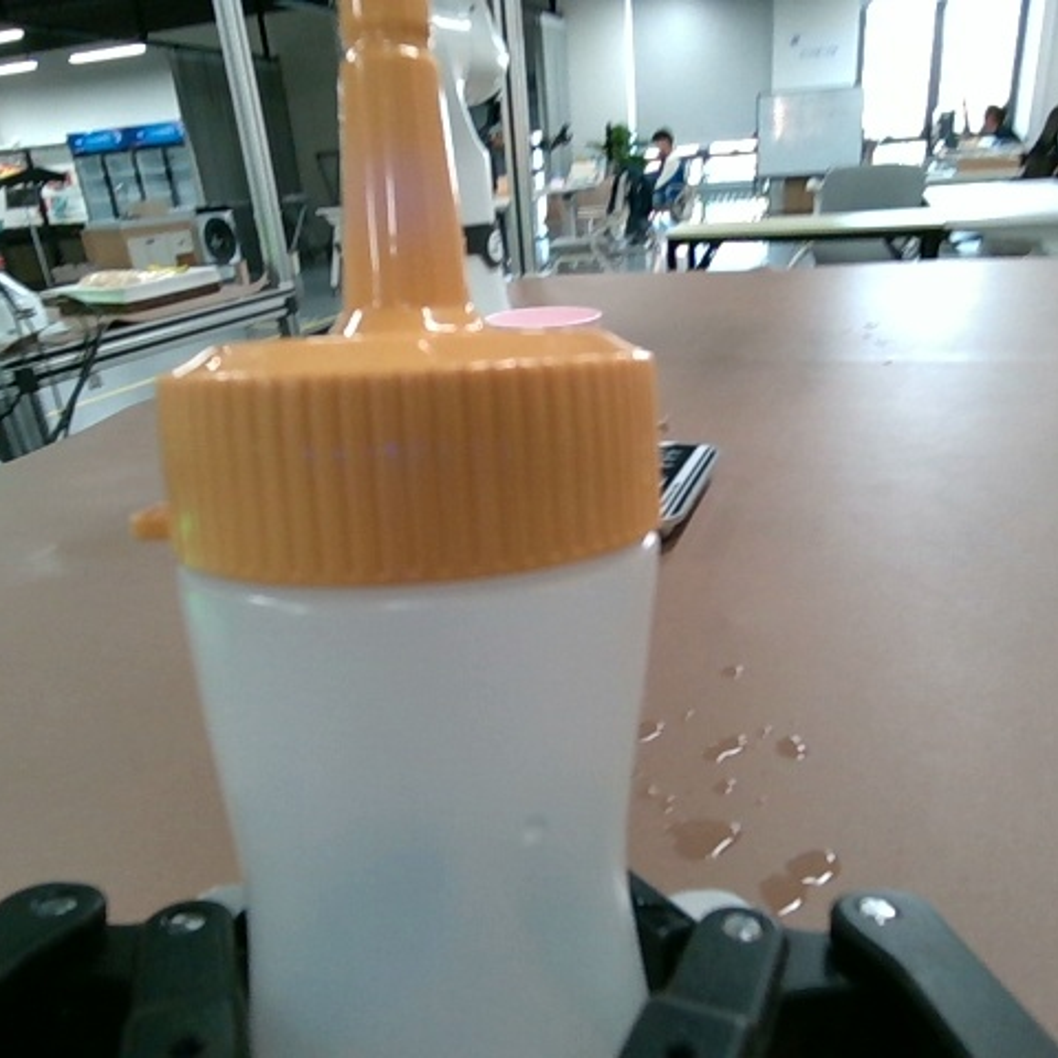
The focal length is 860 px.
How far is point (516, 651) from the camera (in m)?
0.077
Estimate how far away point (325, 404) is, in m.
0.070
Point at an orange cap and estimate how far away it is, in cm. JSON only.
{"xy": [422, 446], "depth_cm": 7.0}
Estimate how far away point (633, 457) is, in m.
0.083
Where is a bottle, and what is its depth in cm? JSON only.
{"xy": [413, 494], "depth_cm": 7.1}
